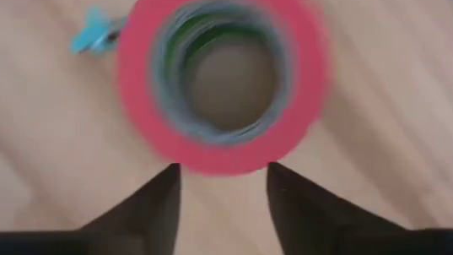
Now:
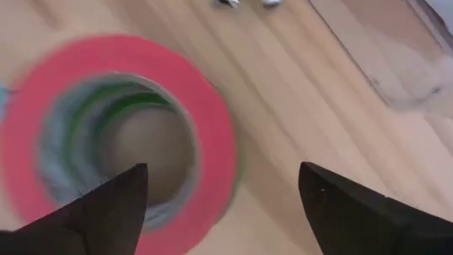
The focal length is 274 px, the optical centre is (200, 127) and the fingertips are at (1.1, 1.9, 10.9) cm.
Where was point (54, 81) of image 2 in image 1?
[162, 7]
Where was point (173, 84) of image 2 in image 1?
[271, 6]
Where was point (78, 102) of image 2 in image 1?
[180, 29]
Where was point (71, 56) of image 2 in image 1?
out of view
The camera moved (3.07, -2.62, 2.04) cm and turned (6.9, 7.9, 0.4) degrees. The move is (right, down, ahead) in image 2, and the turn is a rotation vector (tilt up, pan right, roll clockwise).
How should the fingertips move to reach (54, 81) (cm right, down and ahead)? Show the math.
Match in image 1: (162, 7)
Lens distortion: small
Without the rotation = (162, 7) rotated by (-6.9, -7.9, -0.4) degrees = (124, 42)
Parallax in x = 124 - 54 = 70 px
Pixels from centre = 124 - 200 = -76 px
Depth = (focal length · move right - pixels from centre · move ahead) / parallax = (274 · 3.07 - (-76) · 2.04) / 70 = (841.18 - (-155.04)) / 70 = 996.22 / 70 = 14.2 cm
Right of the camera = (x - centre x) · depth / focal length = (54 - 200) · 14.2 / 274 = -7.6 cm
Down from the camera = (y - centre y) · depth / focal length = (81 - 127) · 14.2 / 274 = -2.4 cm
Offset = (right, down, depth) - fingertips = (-7.6, -2.4, 14.2) - (1.1, 1.9, 10.9) = (-8.7, -4.3, 3.3) cm
Between the fingers? no
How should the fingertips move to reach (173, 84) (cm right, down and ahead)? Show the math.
Match in image 1: (271, 6)
Lens distortion: small
Without the rotation = (271, 6) rotated by (-6.9, -7.9, -0.4) degrees = (229, 46)
Parallax in x = 229 - 173 = 56 px
Pixels from centre = 229 - 200 = 29 px
Depth = (focal length · move right - pixels from centre · move ahead) / parallax = (274 · 3.07 - 29 · 2.04) / 56 = (841.18 - 59.16) / 56 = 782.02 / 56 = 14.0 cm
Right of the camera = (x - centre x) · depth / focal length = (173 - 200) · 14.0 / 274 = -1.4 cm
Down from the camera = (y - centre y) · depth / focal length = (84 - 127) · 14.0 / 274 = -2.2 cm
Offset = (right, down, depth) - fingertips = (-1.4, -2.2, 14.0) - (1.1, 1.9, 10.9) = (-2.5, -4.1, 3.1) cm
Between the fingers? no
